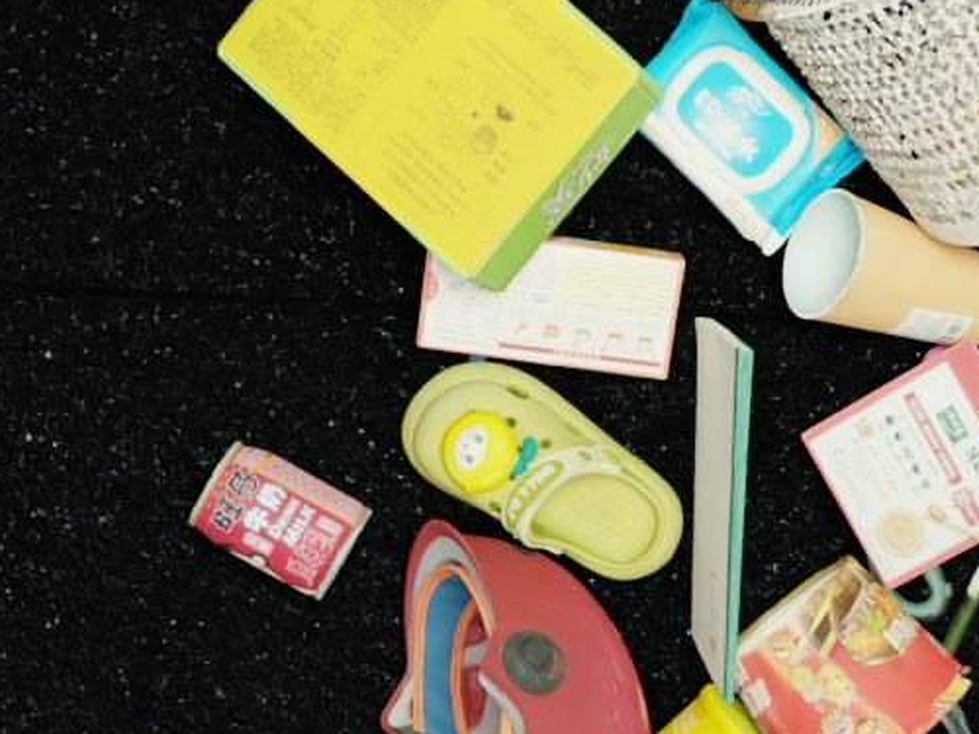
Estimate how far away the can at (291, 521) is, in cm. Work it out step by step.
Endpoints: (209, 479), (346, 557)
Physical size ≈ 9.9 cm
Size in the image = √((346 - 209)² + (557 - 479)²) = 158 px
Focal length ≈ 1800 px
Distance = focal length · physical size / size in the image = 1800 · 9.9 / 158 = 112.8 cm
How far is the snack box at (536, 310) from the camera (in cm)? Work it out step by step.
Endpoints: (423, 282), (678, 315)
Physical size ≈ 15.9 cm
Size in the image = √((678 - 423)² + (315 - 282)²) = 257 px
Distance = focal length · physical size / size in the image = 1800 · 15.9 / 257 = 111.4 cm
